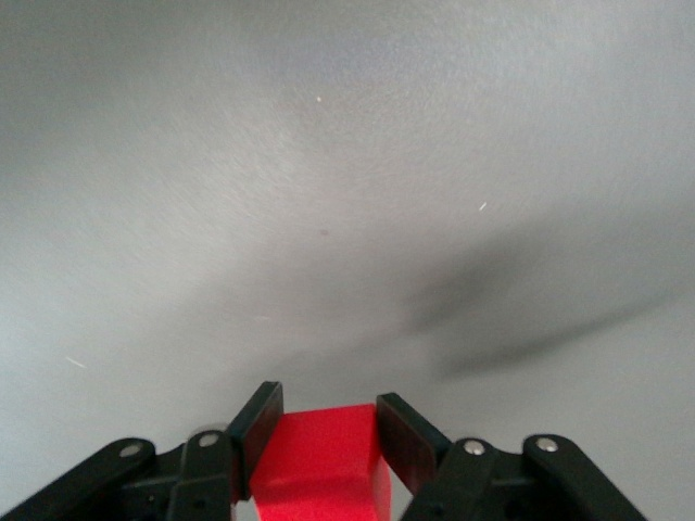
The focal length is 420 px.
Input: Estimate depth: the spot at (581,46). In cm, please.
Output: 16.6
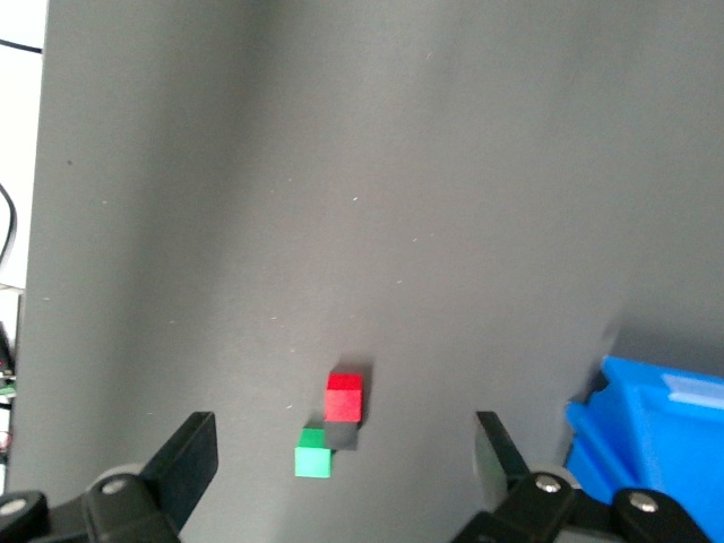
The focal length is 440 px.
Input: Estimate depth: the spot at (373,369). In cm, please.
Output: 46.3
